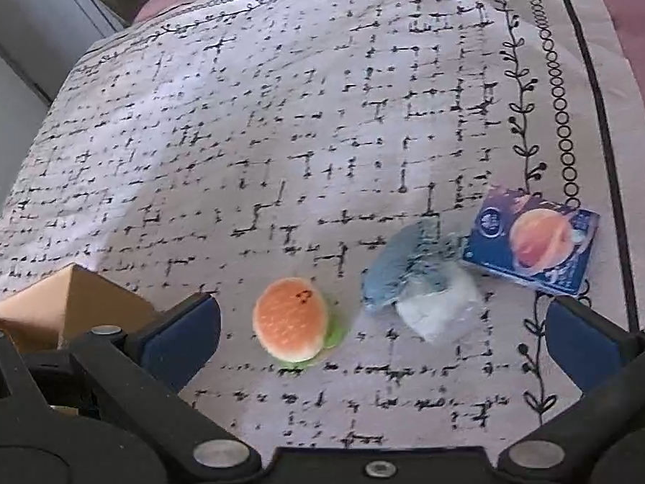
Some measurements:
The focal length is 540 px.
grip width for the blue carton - 2.7 inches
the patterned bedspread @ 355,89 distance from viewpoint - 17.9 inches
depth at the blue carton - 11.7 inches
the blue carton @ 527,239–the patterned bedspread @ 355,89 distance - 8.6 inches
